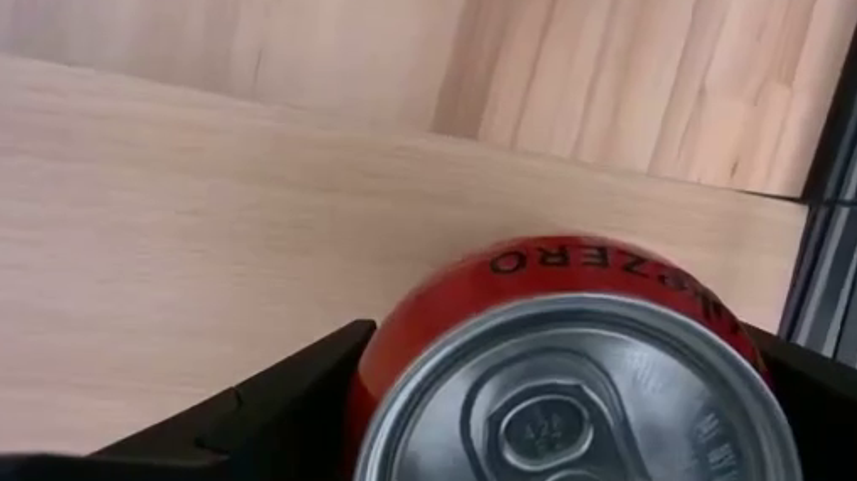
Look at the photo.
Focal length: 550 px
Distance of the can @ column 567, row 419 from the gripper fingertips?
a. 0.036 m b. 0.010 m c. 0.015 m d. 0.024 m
a.

